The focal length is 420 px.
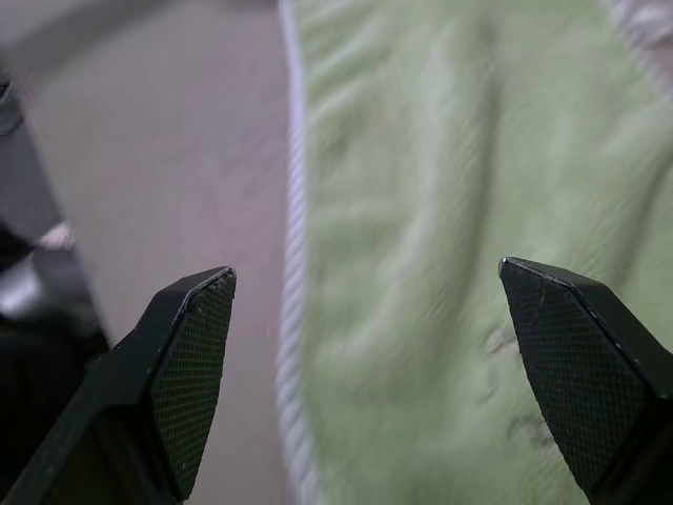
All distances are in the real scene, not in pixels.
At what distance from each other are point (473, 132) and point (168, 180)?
0.18m

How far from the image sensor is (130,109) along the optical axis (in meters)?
0.29

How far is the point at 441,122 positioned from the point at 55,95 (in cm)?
28.9

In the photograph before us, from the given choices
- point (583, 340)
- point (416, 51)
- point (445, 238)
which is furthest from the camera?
point (416, 51)

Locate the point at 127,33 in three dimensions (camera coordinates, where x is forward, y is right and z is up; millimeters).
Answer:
(341, -173, 183)

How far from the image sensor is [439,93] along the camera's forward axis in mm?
242

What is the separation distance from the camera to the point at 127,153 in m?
0.27

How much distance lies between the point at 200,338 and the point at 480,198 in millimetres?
164

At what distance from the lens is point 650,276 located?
0.17m

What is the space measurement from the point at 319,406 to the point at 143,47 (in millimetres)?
313

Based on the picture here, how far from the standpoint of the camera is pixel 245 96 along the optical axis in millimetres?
277

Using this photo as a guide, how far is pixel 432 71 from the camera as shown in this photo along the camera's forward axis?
25.3 centimetres

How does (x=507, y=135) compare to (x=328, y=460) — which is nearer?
(x=328, y=460)

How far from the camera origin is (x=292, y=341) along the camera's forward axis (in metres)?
0.18

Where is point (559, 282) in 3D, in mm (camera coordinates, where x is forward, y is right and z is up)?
(80, 44, -6)

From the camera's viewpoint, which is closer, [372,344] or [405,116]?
[372,344]

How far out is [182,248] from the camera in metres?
0.22

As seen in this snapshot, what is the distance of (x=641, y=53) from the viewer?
24.7 cm

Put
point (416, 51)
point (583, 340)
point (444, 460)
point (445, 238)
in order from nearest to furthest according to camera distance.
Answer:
point (583, 340)
point (444, 460)
point (445, 238)
point (416, 51)

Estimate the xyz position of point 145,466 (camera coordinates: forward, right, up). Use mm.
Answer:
(61, -28, -32)

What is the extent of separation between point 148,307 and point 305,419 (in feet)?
0.36

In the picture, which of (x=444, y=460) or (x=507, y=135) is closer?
(x=444, y=460)
